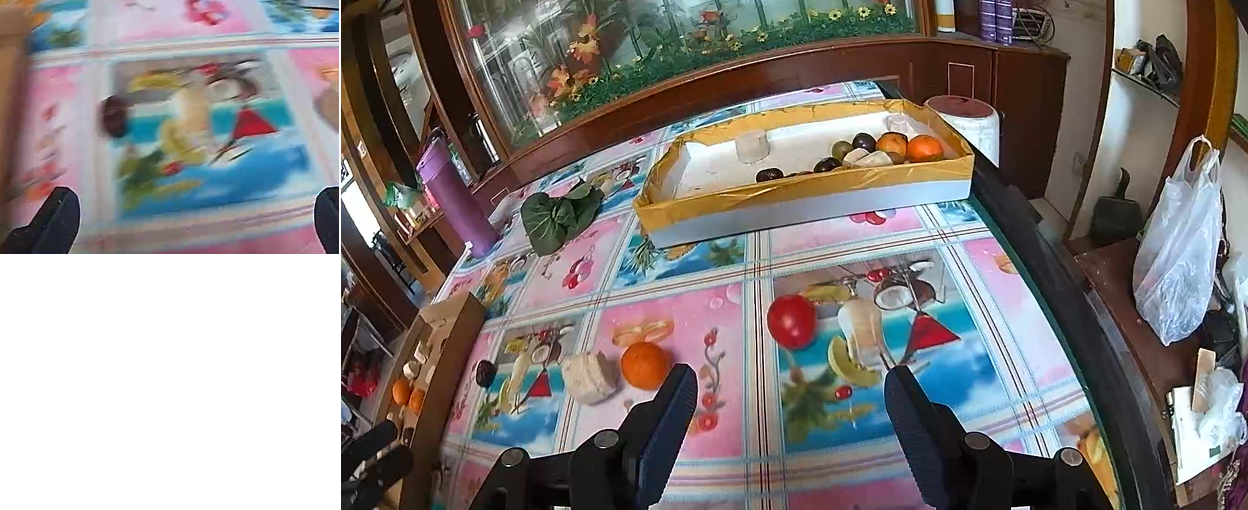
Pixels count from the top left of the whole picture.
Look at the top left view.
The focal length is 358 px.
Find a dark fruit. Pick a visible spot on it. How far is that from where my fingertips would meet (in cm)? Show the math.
Where the fingertips would meet: at (197, 186), depth ≈ 13.1 cm
Dark fruit: at (115, 117), depth ≈ 22.1 cm
Forward = object depth - fingertip depth = 22.1 - 13.1 = 9.0 cm
Right of the fingertips ≈ -5.1 cm
Down from the fingertips ≈ -2.0 cm
Total distance = sqrt(forward^2 + right^2 + down^2) = sqrt(9.0^2 + (-5.1)^2 + (-2.0)^2) = 10.5 cm
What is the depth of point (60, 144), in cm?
21.8
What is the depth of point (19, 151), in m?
0.21
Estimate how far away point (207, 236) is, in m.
0.19
